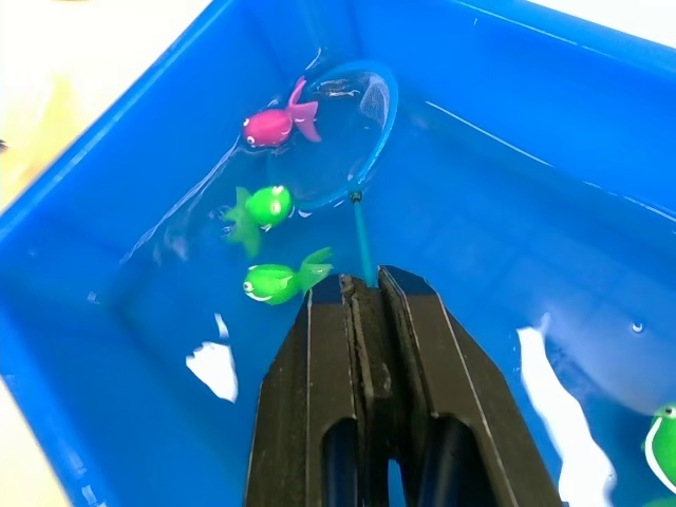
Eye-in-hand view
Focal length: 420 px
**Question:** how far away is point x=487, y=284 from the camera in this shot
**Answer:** Looks like 154 millimeters.

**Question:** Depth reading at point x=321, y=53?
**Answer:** Around 196 millimeters.

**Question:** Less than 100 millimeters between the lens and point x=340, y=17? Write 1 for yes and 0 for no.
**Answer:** 0

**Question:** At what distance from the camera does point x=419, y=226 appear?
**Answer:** The camera is 168 millimeters from point x=419, y=226.

